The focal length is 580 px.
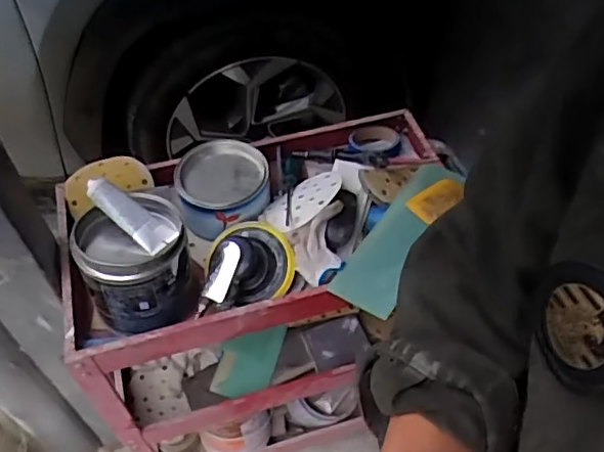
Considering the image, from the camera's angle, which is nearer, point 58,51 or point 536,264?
point 536,264

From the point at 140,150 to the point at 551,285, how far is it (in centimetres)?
139.8

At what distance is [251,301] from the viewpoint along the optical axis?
86.5cm

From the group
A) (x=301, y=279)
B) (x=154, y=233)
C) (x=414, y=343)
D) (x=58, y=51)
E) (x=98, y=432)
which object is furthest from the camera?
(x=98, y=432)

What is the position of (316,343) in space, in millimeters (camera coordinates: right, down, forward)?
(29, 228, 1135)

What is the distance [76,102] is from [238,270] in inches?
28.77

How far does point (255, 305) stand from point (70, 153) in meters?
0.815

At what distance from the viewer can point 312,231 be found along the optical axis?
0.863 m

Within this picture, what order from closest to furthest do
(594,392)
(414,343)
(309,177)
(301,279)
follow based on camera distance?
(594,392)
(414,343)
(301,279)
(309,177)

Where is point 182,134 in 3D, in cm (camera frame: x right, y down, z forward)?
(-30.0, -23.0, 146.8)

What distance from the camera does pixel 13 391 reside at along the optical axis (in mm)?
1037

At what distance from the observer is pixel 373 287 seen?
2.766 ft

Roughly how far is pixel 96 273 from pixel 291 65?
841 mm

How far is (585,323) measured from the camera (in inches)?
11.55

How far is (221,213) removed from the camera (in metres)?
0.905

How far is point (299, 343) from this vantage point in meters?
1.119

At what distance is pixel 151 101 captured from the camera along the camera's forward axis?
138.8 centimetres

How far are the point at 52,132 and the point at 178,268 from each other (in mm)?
739

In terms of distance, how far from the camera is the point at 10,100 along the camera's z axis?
1246 millimetres

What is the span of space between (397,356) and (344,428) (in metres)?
0.999

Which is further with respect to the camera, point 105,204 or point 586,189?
point 105,204

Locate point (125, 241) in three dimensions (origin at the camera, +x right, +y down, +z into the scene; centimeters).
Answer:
(-24.3, 2.2, 80.3)

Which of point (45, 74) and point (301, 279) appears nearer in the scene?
point (301, 279)
